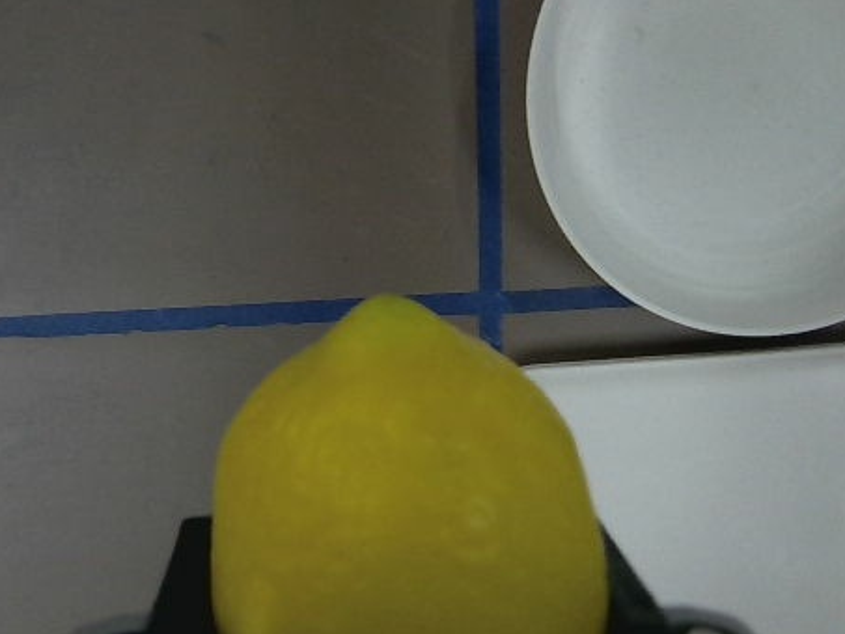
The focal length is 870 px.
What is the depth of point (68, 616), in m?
0.396
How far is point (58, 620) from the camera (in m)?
0.397
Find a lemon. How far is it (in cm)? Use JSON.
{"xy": [409, 537], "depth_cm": 10.8}
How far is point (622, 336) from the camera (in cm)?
37.4
